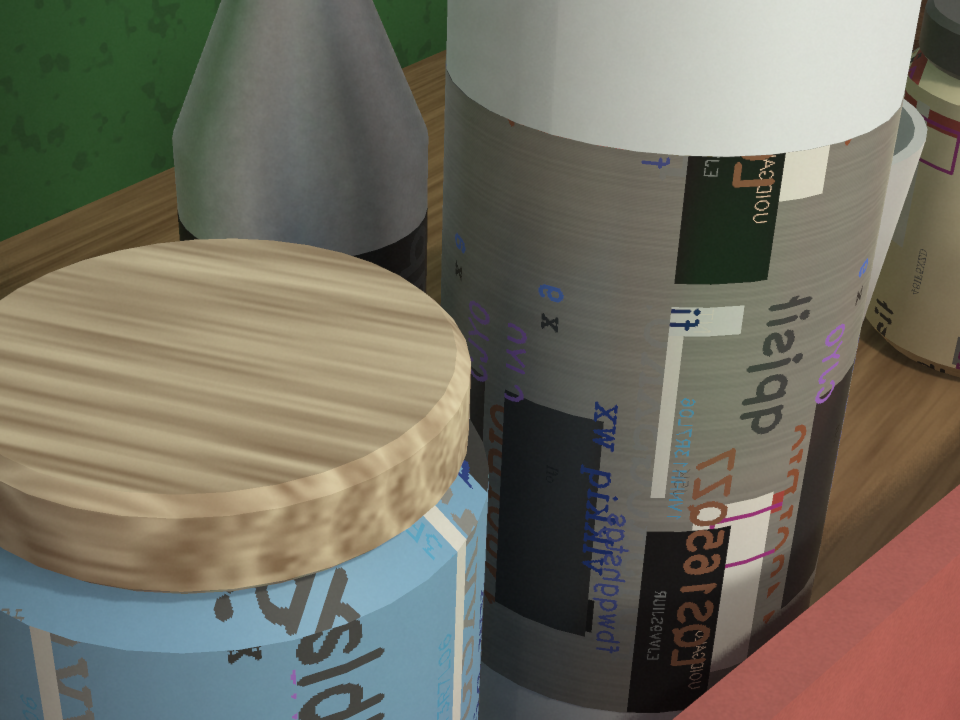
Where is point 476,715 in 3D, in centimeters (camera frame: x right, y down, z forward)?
(-0.1, 5.5, 23.1)

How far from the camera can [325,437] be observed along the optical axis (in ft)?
0.613

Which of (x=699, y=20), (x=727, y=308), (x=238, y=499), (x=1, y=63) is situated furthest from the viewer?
(x=1, y=63)

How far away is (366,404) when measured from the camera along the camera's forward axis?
0.636ft

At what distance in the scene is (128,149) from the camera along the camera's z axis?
55.4cm

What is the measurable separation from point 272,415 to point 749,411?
0.088m

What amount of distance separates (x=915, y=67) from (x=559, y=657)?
247mm

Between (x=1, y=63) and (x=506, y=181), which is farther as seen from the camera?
(x=1, y=63)

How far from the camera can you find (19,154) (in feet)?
1.681

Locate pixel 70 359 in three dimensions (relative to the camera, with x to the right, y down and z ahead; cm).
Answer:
(-5.5, 0.0, 20.1)

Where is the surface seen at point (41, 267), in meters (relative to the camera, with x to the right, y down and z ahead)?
(-0.148, -0.031, 0.502)

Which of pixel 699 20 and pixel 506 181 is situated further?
pixel 506 181

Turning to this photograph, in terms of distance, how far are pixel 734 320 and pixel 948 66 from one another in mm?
225

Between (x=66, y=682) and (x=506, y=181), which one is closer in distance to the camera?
(x=66, y=682)

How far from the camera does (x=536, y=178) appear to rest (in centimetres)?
22.8

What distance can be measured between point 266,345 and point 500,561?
0.265 ft

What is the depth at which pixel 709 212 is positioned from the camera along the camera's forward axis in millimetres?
222

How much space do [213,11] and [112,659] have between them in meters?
0.425

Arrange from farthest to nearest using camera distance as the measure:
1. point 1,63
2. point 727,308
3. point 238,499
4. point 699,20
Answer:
point 1,63
point 727,308
point 699,20
point 238,499

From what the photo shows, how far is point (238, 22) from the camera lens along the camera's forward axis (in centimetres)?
28.8

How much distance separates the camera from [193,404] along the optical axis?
19.2cm

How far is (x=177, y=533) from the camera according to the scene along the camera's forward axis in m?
0.176
